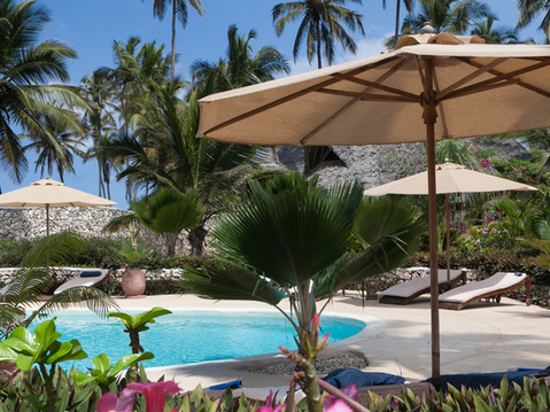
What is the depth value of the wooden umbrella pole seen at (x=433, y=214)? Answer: approximately 5.12 metres
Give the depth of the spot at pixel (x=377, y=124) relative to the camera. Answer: approximately 6.03 metres
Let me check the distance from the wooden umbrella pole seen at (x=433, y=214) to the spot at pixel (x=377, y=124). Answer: approximately 1.20 metres
